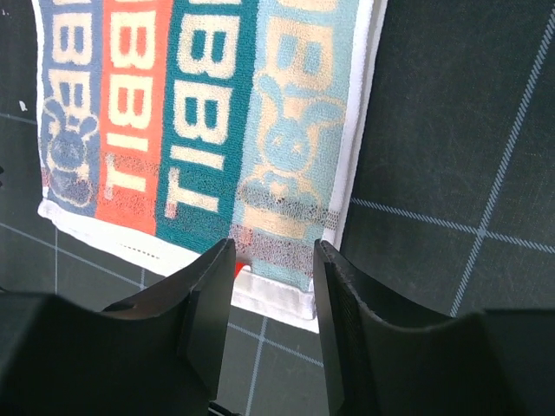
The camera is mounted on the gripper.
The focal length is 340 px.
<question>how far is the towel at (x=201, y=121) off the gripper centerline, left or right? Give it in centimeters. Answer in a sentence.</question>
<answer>The left-right offset of the towel with respect to the end effector is 4.6cm to the left.</answer>
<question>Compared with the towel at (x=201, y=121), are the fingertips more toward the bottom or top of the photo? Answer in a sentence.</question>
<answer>The fingertips are nearer the bottom of the photo than the towel at (x=201, y=121).</answer>
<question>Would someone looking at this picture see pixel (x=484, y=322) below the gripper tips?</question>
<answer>Yes.</answer>
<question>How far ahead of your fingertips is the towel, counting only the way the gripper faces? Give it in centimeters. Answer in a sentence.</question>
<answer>Counting only the direction the gripper points, the towel is ahead of the jaw tips by 9.4cm.</answer>
